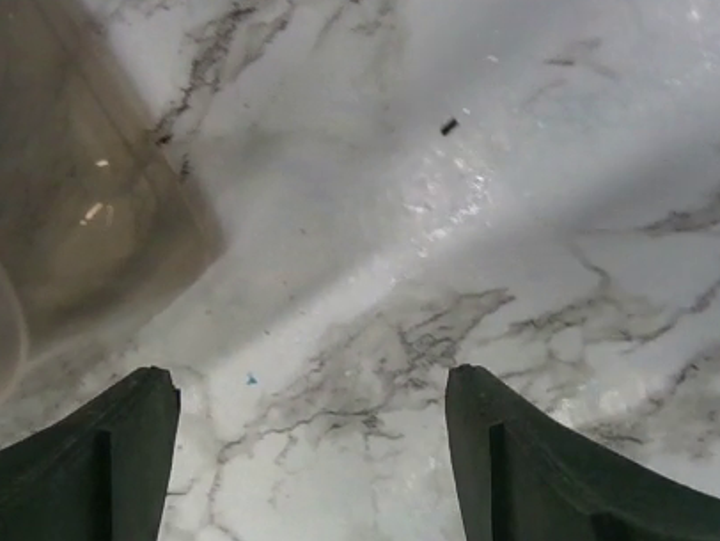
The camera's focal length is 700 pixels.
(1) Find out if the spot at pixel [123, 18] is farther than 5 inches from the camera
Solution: yes
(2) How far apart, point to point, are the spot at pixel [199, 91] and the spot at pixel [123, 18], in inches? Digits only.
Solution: 1.6
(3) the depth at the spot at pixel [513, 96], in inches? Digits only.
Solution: 7.5
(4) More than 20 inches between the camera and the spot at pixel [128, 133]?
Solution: no
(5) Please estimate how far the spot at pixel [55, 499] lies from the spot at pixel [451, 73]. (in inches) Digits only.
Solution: 6.0
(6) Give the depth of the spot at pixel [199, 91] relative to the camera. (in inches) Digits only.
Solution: 9.2
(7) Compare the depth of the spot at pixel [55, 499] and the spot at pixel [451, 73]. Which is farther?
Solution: spot at pixel [451, 73]
